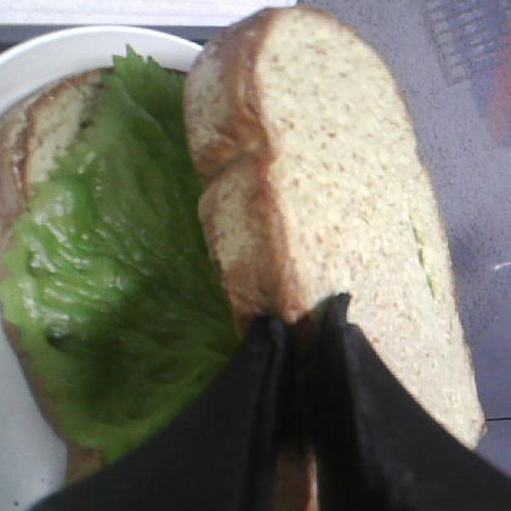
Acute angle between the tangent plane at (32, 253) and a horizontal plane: 30°
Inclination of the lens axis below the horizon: 43°
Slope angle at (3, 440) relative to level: 7°
